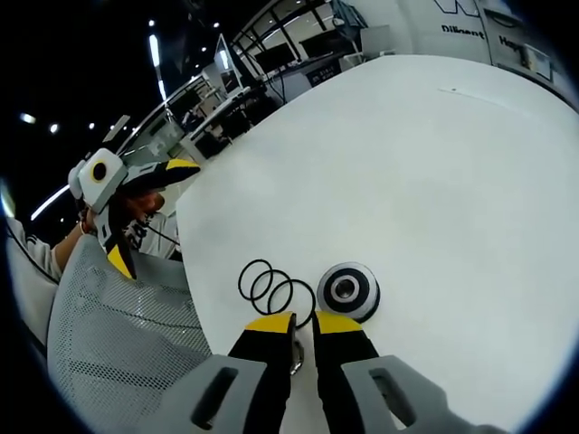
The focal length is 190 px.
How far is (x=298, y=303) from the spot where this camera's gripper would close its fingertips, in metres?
0.021

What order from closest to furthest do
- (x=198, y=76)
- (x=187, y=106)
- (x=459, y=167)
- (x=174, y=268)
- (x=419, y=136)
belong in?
(x=459, y=167)
(x=419, y=136)
(x=174, y=268)
(x=187, y=106)
(x=198, y=76)

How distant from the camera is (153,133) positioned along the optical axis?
367.5cm

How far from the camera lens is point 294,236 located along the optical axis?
19.0 cm

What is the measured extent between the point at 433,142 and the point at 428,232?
0.131 metres

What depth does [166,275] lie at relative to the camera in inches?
9.33

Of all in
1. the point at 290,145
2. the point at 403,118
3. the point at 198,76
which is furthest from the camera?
the point at 198,76

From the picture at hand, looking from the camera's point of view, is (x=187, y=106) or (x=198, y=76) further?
(x=198, y=76)

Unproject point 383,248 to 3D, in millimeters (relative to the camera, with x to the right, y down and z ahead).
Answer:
(67, 20, 140)

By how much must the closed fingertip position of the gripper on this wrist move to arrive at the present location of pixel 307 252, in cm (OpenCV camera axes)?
(0.5, -3.5, 4.6)

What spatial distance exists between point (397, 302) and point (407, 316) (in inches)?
0.52

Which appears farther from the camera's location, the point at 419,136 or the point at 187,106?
the point at 187,106

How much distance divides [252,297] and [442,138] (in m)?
0.282

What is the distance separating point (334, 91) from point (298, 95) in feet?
5.623

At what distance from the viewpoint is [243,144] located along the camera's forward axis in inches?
18.03

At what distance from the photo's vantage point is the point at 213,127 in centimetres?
306.4

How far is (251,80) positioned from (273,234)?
0.659 meters

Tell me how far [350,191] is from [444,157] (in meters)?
0.118

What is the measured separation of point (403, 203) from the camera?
0.153 m

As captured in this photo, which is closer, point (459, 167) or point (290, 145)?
point (459, 167)

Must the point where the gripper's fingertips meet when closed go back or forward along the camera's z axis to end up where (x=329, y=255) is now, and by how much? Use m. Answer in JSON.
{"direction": "forward", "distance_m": 0.034}

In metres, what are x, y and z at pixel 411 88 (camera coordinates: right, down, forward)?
(0.246, -0.293, 0.285)

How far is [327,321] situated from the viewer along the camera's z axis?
9.1cm

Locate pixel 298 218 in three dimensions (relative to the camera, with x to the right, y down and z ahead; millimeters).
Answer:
(1, -5, 202)

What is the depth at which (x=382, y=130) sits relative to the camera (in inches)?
9.11

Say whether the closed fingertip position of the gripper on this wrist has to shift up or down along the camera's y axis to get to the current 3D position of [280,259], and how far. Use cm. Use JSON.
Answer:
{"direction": "up", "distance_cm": 2.7}

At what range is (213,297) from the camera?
0.191 metres
